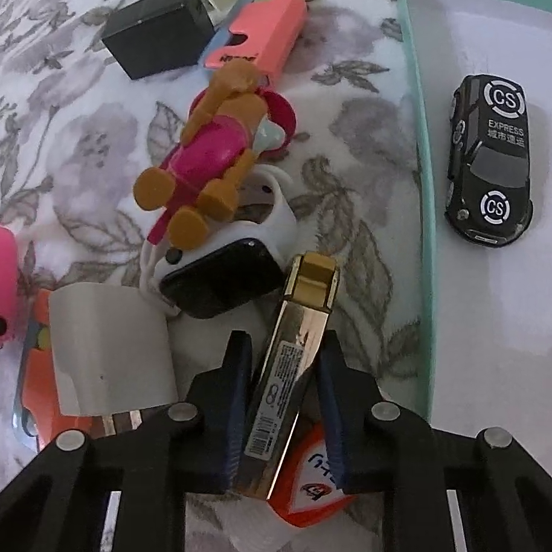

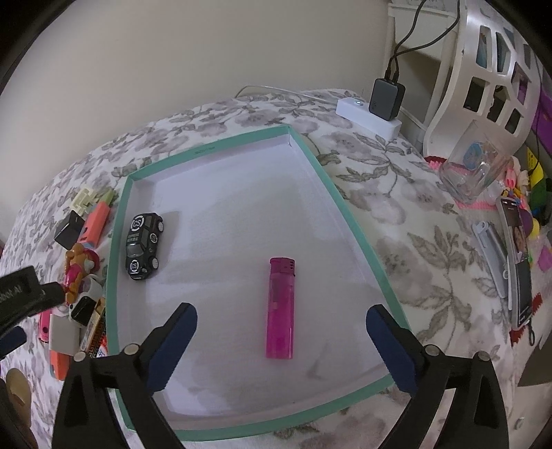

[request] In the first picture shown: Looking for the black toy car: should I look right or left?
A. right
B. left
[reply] A.
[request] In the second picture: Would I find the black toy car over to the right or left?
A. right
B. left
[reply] B.
